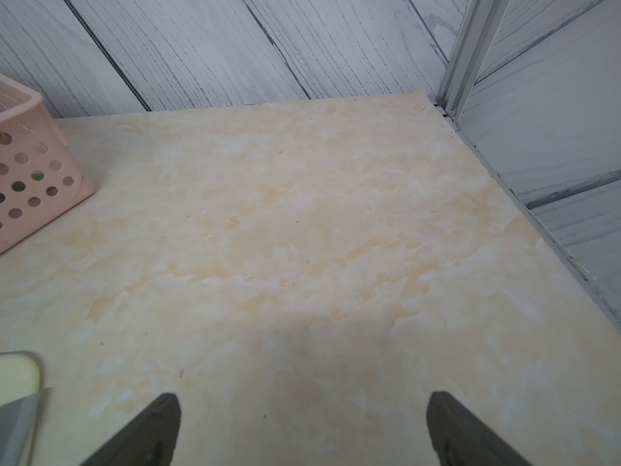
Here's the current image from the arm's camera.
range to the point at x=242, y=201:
239 mm.
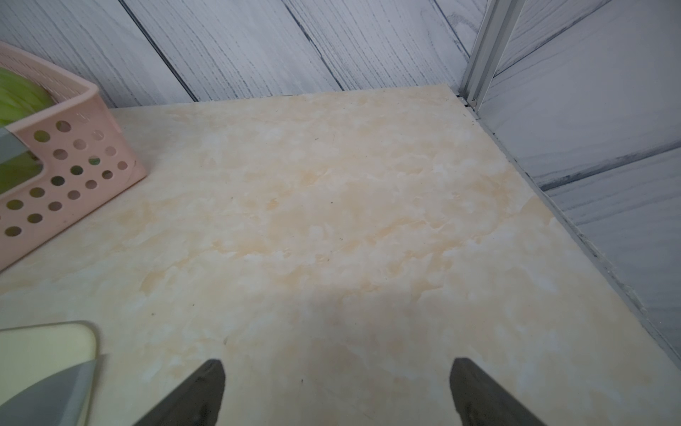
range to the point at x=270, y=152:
268 mm.
